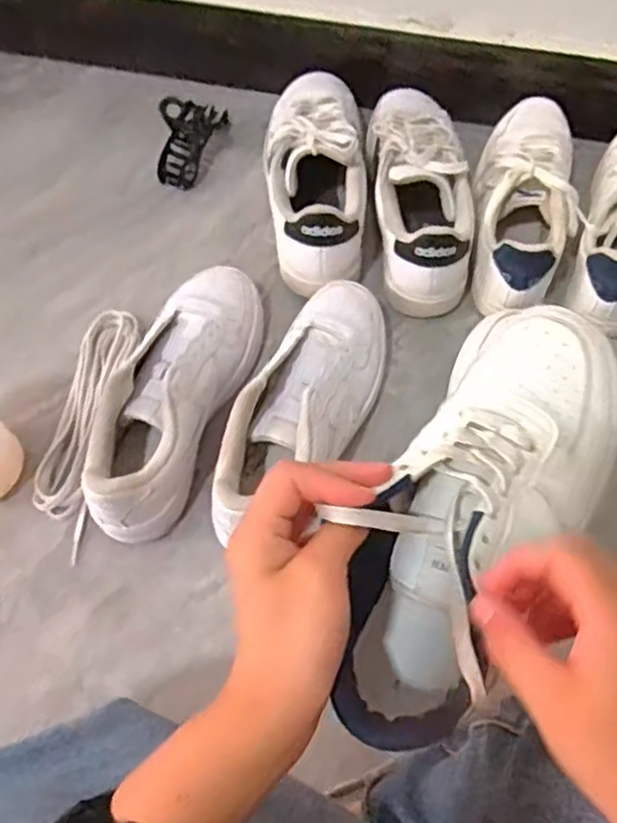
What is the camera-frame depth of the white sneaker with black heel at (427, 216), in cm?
69.6
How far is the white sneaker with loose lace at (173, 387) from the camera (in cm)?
60.0
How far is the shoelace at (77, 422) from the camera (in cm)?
63.1
